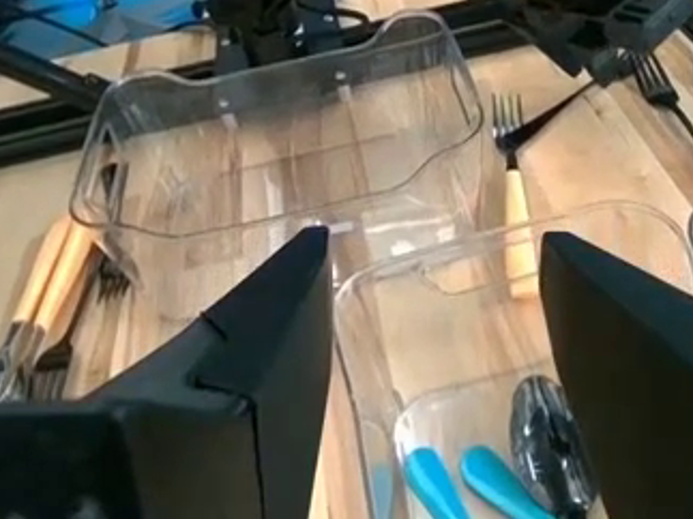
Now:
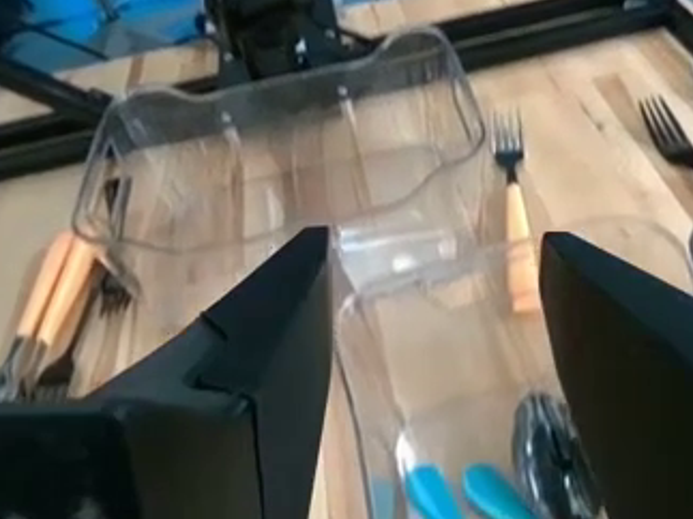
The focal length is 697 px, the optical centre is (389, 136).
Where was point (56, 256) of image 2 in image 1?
[54, 241]
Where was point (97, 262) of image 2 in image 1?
[95, 247]
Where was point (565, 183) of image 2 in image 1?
[563, 168]
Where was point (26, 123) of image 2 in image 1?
[23, 109]
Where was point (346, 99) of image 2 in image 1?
[344, 85]
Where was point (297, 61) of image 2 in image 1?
[295, 45]
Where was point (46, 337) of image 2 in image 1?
[43, 323]
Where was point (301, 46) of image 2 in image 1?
[300, 31]
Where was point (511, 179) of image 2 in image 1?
[510, 164]
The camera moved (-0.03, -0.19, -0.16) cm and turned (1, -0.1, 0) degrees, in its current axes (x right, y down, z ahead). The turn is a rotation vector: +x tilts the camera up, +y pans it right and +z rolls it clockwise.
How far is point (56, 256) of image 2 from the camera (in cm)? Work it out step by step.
Match in image 1: (54, 241)
Lens distortion: small
Corrected for the turn = (54, 241) rotated by (-1, 0.1, 0) degrees = (55, 253)
Shift in y = 253 − 256 = -3 px, too small to triangulate
Depth by eye ≈ 52.3 cm
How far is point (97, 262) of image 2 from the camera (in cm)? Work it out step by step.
Match in image 1: (95, 247)
Lens distortion: small
Corrected for the turn = (95, 247) rotated by (-1, 0.1, 0) degrees = (96, 259)
Shift in y = 259 − 262 = -3 px, too small to triangulate
Depth by eye ≈ 52.3 cm
